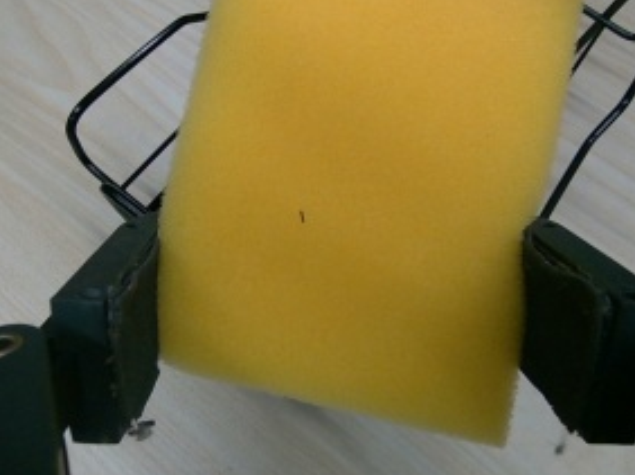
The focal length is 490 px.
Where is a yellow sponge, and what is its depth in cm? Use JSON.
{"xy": [363, 158], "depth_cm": 8.8}
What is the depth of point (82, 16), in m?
0.245
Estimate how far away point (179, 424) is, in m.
0.179
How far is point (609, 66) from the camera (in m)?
0.250
